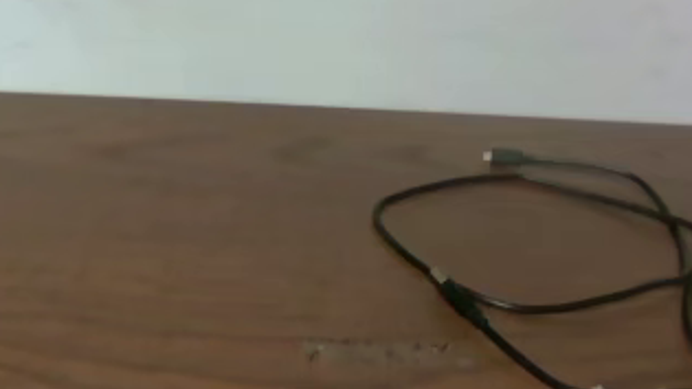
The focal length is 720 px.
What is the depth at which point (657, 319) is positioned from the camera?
16.38 inches

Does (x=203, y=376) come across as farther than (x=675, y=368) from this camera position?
No

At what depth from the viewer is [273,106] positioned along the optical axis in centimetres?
61.4

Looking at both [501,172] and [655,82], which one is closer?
[501,172]

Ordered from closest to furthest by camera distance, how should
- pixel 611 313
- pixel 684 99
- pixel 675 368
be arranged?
1. pixel 675 368
2. pixel 611 313
3. pixel 684 99

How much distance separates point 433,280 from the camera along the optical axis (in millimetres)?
421

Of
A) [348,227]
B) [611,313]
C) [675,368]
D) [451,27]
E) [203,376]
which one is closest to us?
[203,376]

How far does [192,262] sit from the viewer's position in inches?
16.08

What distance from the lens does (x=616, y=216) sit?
50.7 centimetres

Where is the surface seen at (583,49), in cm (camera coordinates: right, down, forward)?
(18.3, -11.5, 62.0)

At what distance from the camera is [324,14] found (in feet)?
1.926

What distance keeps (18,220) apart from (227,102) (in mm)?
237

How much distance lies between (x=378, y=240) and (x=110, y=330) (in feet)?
0.580

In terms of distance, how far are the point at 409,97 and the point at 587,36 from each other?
5.61 inches

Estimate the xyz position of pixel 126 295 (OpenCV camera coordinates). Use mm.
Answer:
(-120, 55, 375)

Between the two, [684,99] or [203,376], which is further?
[684,99]

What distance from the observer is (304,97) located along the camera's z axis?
621mm

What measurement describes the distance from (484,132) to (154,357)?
35.8cm

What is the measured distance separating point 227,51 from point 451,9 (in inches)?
7.14

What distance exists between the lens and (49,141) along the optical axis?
523 millimetres

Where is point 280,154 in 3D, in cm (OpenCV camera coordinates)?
(-5.1, -2.9, 53.7)

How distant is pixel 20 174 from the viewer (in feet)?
1.559

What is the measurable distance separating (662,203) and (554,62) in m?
0.154
